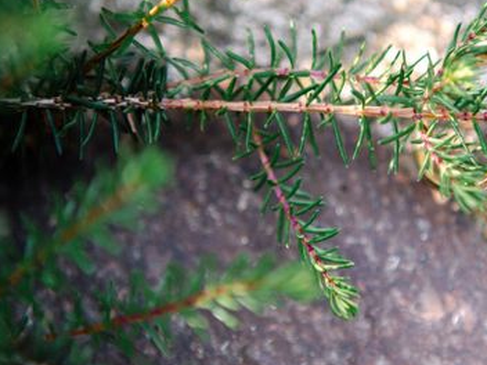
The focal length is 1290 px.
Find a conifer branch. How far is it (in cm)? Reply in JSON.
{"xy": [212, 296], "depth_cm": 17.3}
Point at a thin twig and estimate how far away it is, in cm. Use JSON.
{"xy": [305, 107], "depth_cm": 20.8}
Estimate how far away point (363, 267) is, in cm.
23.7
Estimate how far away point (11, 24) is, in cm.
16.0
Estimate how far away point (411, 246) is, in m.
0.24
